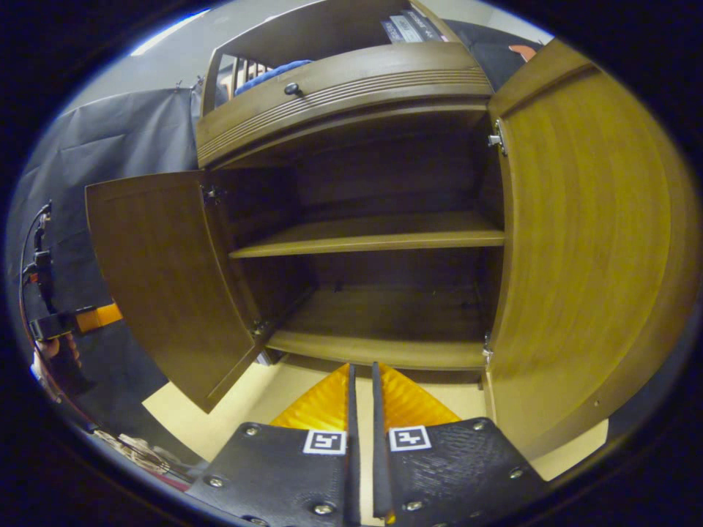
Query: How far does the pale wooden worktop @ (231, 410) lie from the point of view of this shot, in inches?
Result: Around 16.3 in.
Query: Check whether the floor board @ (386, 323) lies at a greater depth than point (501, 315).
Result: Yes.
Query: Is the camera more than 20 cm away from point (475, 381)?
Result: Yes.
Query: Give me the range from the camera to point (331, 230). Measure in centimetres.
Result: Around 46.1 cm.
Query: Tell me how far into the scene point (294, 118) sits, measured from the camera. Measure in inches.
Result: Around 10.3 in.
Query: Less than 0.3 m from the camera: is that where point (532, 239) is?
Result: Yes.
